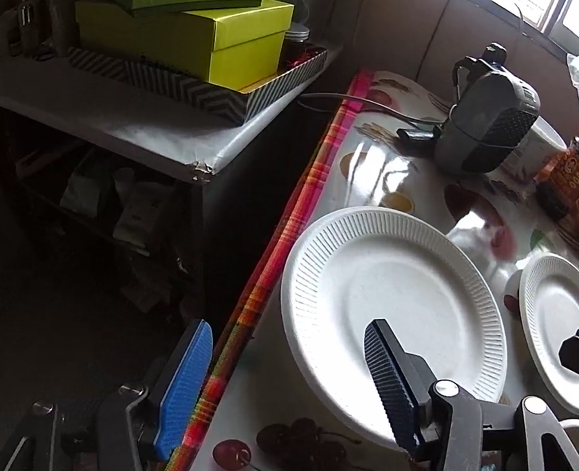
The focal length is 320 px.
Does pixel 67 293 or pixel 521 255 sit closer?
pixel 521 255

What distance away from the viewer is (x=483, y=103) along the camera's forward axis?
24.4 cm

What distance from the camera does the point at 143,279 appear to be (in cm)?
70.8

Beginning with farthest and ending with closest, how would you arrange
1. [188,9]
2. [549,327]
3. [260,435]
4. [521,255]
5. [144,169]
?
[144,169], [521,255], [188,9], [549,327], [260,435]

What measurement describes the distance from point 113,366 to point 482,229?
2.670ft

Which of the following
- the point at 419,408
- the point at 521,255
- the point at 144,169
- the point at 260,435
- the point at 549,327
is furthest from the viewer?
the point at 144,169

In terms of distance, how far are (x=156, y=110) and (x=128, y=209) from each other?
0.771ft

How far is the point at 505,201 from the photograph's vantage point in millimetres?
331

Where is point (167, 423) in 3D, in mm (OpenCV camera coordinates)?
(-31, 48, 68)

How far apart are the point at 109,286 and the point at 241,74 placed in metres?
0.721

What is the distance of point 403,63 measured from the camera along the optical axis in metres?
0.548

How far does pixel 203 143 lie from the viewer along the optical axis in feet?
0.917

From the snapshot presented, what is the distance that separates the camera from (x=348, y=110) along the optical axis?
0.365 m

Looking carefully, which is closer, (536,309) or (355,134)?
(536,309)

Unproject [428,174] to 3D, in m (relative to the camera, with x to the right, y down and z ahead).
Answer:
(0.148, -0.065, 0.316)

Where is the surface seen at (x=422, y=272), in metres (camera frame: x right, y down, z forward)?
(0.101, 0.028, 0.227)

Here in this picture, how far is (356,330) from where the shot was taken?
0.182m

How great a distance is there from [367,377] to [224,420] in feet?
0.267

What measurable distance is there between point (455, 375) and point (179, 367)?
18.0 cm

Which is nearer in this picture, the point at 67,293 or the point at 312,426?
the point at 312,426

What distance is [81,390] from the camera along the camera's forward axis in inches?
23.86

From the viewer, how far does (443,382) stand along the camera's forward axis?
7.4 centimetres

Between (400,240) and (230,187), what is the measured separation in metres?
0.214
